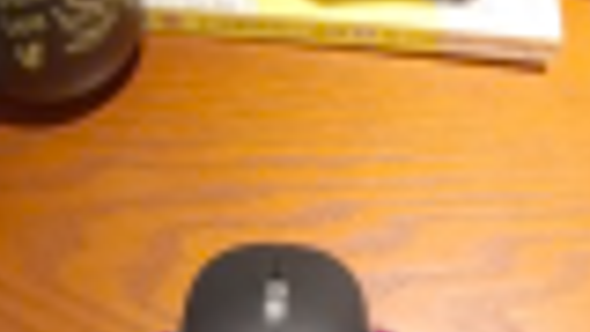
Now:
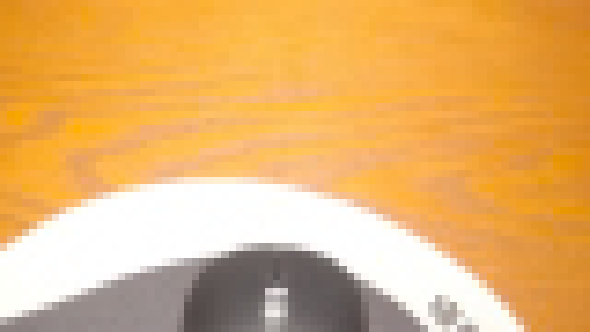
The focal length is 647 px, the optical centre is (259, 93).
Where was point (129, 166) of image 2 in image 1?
out of view
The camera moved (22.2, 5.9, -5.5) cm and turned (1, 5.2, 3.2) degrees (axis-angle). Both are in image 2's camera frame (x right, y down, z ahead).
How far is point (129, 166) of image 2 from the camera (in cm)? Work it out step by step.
Match in image 1: out of view, so can't triangulate
Estimated depth ≈ 29.5 cm
